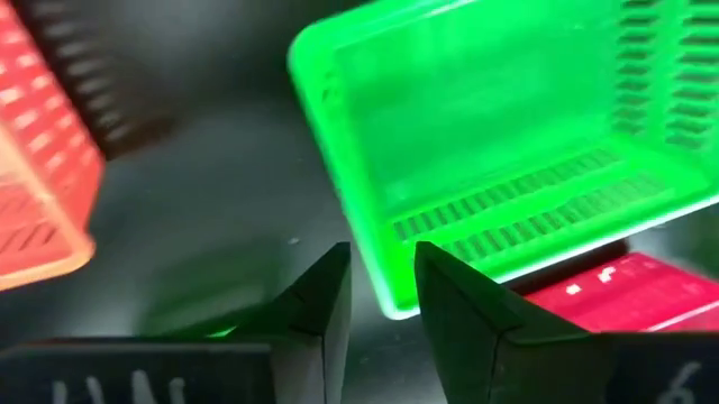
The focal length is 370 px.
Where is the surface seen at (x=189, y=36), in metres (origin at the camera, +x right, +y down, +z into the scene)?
(-0.061, -0.059, 0.131)

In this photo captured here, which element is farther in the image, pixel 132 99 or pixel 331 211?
pixel 331 211

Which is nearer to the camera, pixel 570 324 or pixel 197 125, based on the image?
pixel 570 324

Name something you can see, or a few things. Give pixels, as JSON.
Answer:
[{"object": "rim wall", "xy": [355, 184]}]

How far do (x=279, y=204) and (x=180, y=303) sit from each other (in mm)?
75

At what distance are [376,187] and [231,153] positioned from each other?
69 millimetres

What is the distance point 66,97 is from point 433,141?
5.82 inches

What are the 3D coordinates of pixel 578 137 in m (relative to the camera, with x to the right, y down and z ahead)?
(0.117, -0.033, 0.193)

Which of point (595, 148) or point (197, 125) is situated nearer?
point (197, 125)

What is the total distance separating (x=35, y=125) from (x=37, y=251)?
40mm

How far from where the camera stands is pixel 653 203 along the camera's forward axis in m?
0.167

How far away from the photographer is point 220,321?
0.649 ft

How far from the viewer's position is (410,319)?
23.3 centimetres

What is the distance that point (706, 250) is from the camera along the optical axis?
26.6 centimetres

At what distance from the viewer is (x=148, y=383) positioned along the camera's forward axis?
0.117ft

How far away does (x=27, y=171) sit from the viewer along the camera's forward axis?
0.101m

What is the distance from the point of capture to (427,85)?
160mm

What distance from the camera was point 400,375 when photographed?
259 millimetres
